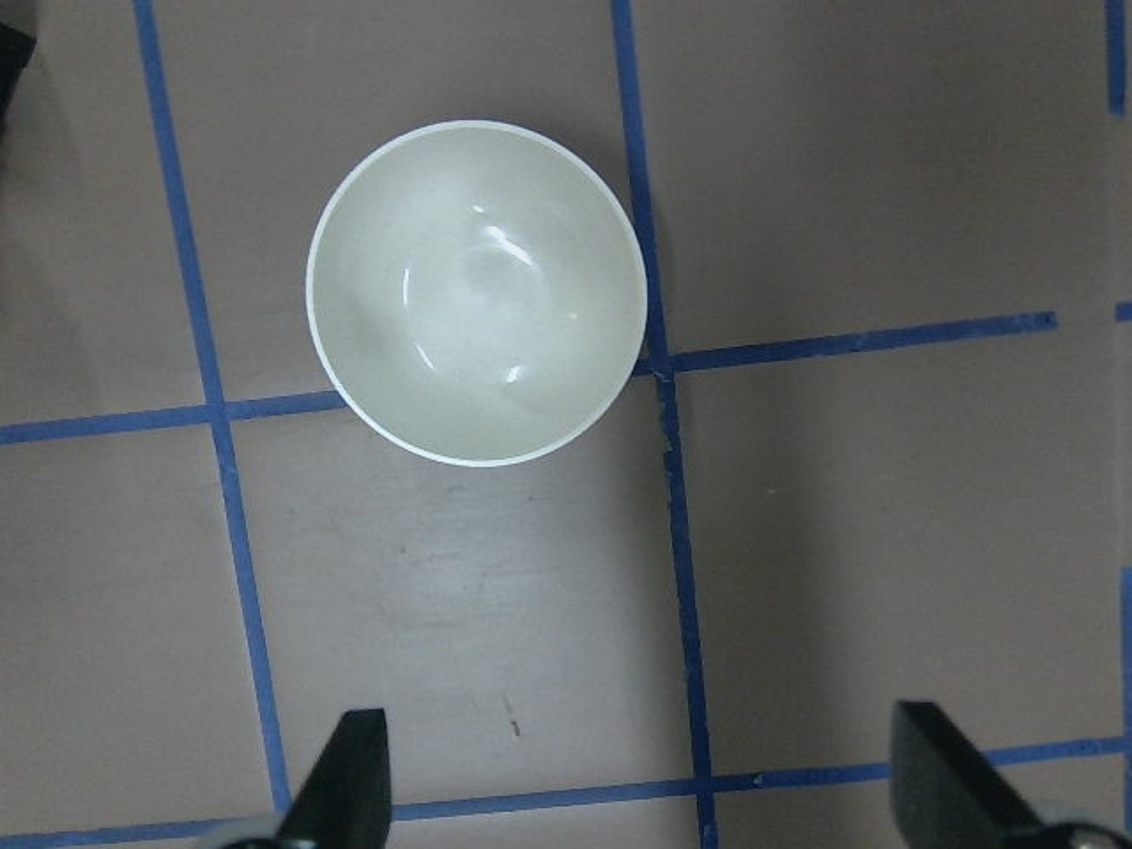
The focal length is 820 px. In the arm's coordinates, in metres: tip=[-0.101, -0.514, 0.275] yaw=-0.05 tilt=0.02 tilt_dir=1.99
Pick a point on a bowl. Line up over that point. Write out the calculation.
Bowl: pixel (478, 299)
Going straight down, the gripper lands at: (603, 485)
Error right in the image ≈ -0.064 m
Error up in the image ≈ 0.101 m
Image right, in the arm's axes = (cos(yaw), sin(yaw)) = (cos(-0.05), sin(-0.05)) = (0.999, -0.050)
Image up, in the arm's axes = (-sin(yaw), cos(yaw)) = (0.050, 0.999)
Move = error right × image right + error up × image up = -0.064 × (0.999, -0.050) + 0.101 × (0.050, 0.999) = (-0.059, 0.104) m
New position = tip + move = (-0.101, -0.514) + (-0.059, 0.104) = (-0.160, -0.410) m
Length of the move = √((-0.059)² + 0.104²) = 0.120 m
Lined up before moving (within 0.02 m)? 0.120 ≥ 0.02, so no
